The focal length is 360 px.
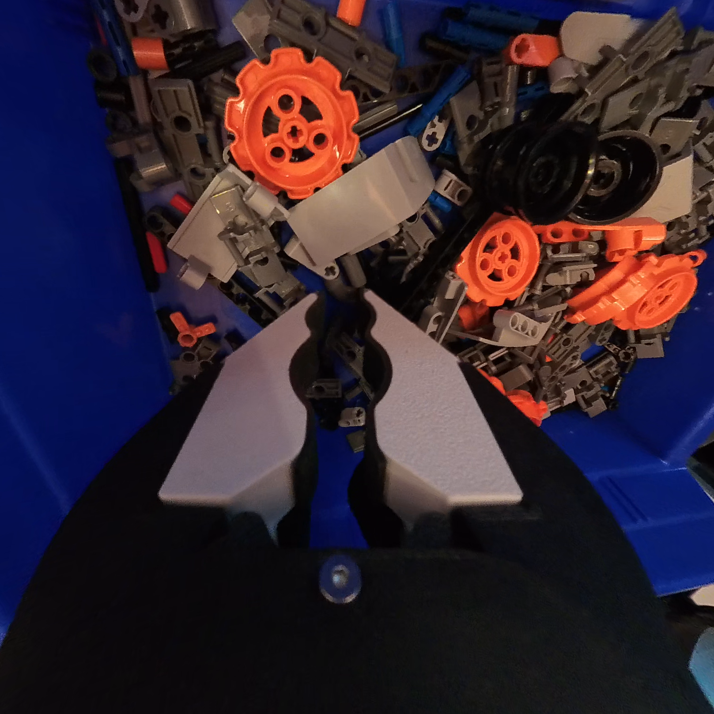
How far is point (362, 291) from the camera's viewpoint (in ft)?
0.433

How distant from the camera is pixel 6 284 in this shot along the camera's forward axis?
0.226ft

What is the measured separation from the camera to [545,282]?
0.153 metres

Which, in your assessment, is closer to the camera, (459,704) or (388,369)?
(459,704)

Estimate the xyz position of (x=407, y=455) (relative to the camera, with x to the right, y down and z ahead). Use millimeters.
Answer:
(10, 19, 73)

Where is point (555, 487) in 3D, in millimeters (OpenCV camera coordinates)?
(36, 23, 68)

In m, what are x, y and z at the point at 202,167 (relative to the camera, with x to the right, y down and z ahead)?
(-0.050, -0.061, 0.108)

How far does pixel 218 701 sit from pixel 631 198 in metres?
0.169

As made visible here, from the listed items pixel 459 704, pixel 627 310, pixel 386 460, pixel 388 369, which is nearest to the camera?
pixel 459 704

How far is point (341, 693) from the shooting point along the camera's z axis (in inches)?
1.68

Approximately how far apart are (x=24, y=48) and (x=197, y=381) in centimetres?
8.1

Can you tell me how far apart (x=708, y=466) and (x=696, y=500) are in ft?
0.772

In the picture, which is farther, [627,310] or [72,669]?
[627,310]

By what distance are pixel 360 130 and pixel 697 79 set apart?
0.113 metres

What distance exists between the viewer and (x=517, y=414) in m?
0.082

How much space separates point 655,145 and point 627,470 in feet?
0.560

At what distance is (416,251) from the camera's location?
0.455 feet

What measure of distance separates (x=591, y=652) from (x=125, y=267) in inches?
5.72

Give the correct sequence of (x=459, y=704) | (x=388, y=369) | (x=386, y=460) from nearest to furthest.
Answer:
(x=459, y=704), (x=386, y=460), (x=388, y=369)

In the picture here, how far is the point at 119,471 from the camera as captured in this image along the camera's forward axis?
0.068 m

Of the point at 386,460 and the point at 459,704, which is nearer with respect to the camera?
the point at 459,704

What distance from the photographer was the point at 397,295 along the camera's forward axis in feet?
0.475

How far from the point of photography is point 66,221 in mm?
86
